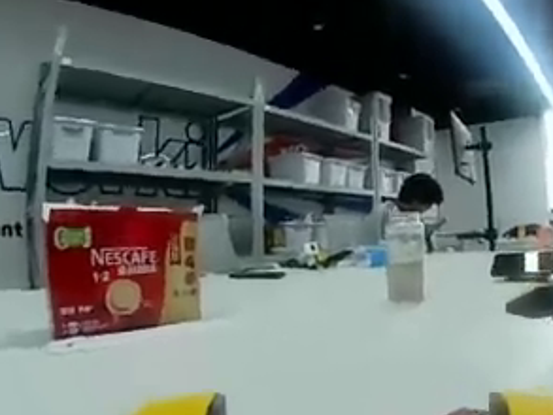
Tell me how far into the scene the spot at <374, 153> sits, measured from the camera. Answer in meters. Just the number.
3.8
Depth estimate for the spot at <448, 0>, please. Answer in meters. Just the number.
2.8
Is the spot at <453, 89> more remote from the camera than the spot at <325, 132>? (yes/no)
yes
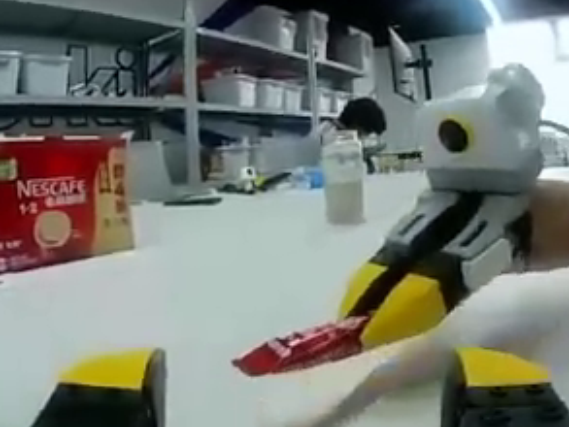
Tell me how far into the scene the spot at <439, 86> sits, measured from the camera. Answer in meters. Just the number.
5.4
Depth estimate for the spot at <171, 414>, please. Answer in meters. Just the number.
0.2
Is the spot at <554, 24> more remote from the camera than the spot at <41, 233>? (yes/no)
yes
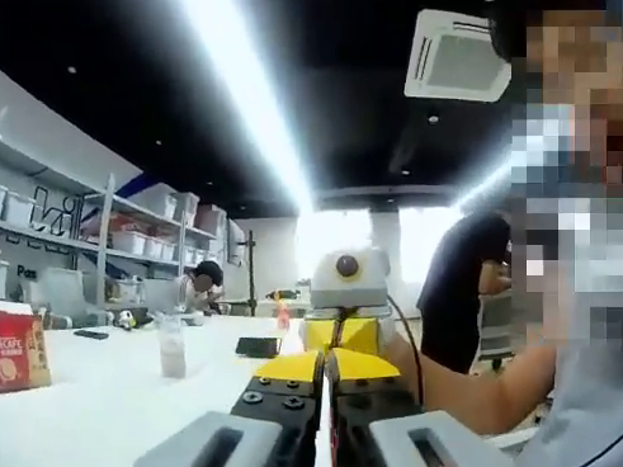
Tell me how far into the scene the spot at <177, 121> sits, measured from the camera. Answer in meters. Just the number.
2.5
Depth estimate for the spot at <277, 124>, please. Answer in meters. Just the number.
2.8
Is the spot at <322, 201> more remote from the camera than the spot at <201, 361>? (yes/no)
yes
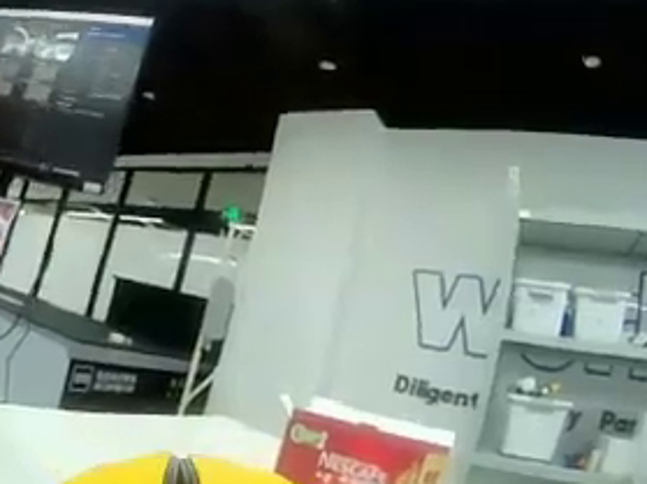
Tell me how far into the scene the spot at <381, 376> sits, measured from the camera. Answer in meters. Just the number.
2.9
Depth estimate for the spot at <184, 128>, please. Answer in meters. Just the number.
4.1
